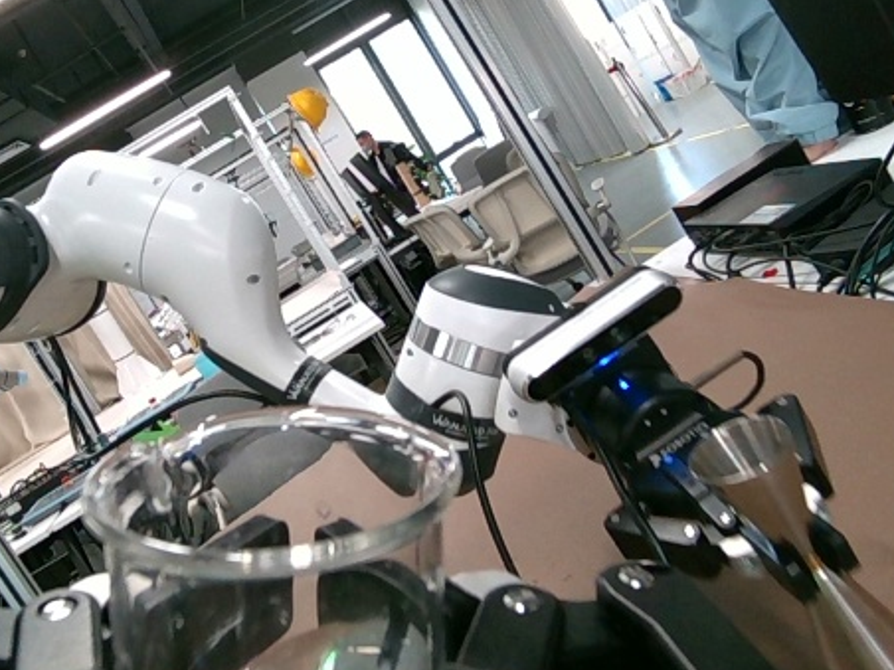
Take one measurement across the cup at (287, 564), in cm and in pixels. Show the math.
Real span ≈ 4.9 cm
Endpoints: (107, 564), (440, 564)
Apparent span = 440 - 107 = 333 px
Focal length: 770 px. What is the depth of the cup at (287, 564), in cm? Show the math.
Depth = focal length × real span / apparent span = 770 × 4.9 / 333 = 11.3 cm
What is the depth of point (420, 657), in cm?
11.0
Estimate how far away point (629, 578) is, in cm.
10.6
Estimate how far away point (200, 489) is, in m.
0.14
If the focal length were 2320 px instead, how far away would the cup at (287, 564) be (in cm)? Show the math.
Depth = focal length × real span / apparent span = 2320 × 4.9 / 333 = 34.1 cm
